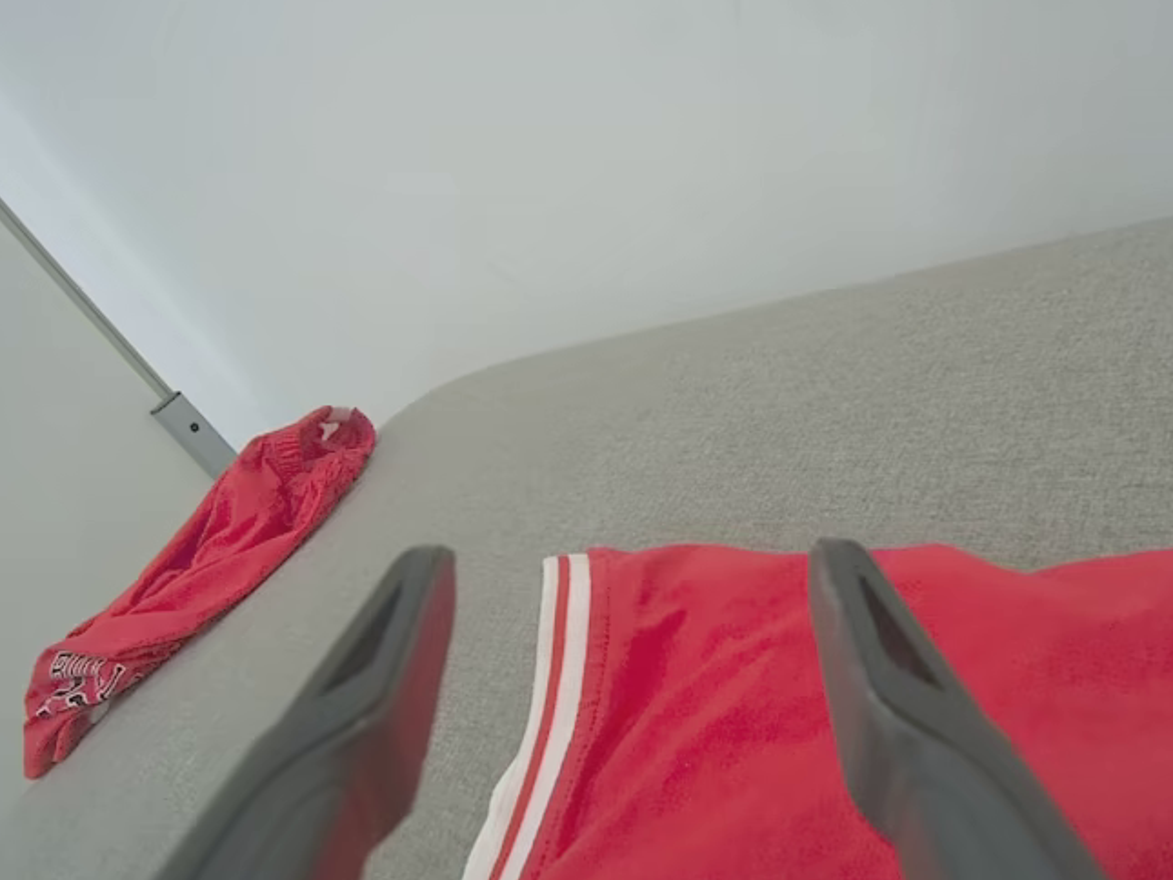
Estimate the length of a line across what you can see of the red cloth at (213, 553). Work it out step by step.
True size ~ 28.8 cm
Edges: (23, 744), (355, 412)
Size in pixels = sqrt((355 - 23)**2 + (744 - 412)**2) = 470 px
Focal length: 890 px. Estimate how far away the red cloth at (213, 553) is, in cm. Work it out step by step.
Distance = focal length * true size / size in pixels = 890 * 28.8 / 470 = 54.5 cm
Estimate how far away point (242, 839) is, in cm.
7.1
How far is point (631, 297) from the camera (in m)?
0.730
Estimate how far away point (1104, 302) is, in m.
0.314
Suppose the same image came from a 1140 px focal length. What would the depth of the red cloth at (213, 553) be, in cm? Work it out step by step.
Distance = focal length * true size / size in pixels = 1140 * 28.8 / 470 = 69.9 cm
